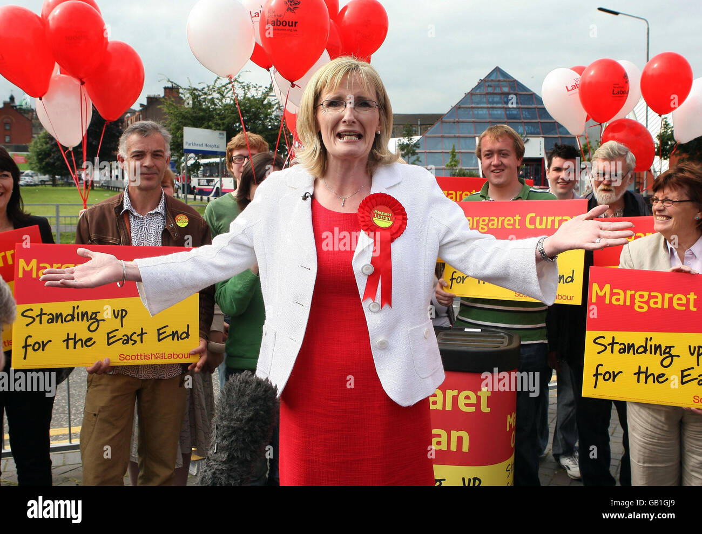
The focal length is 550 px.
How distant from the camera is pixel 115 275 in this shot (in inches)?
77.0

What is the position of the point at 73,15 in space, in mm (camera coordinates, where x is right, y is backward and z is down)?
(-1893, -3760, -1718)

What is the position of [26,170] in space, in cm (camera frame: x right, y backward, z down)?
(-3371, -5725, -1005)

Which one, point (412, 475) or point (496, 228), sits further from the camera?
point (496, 228)

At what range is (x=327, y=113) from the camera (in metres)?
2.04

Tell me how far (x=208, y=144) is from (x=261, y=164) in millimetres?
17493

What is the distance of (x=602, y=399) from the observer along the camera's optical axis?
3.65 m

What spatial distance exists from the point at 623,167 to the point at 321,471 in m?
3.30

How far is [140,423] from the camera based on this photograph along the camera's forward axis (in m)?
3.23

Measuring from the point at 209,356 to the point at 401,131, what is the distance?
54.7m

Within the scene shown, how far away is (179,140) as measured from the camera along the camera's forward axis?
29094 millimetres

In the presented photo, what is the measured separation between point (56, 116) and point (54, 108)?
0.07 meters

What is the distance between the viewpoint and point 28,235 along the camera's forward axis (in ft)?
10.7

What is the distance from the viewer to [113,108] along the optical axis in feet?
14.4

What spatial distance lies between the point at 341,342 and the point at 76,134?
3.72 meters

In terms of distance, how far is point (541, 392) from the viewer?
3.87 m

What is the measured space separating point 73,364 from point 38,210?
1886 centimetres

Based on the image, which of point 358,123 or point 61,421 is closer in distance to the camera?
point 358,123

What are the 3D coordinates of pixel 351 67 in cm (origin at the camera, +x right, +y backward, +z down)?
(0, -203, -73)

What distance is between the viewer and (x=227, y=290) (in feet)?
10.9
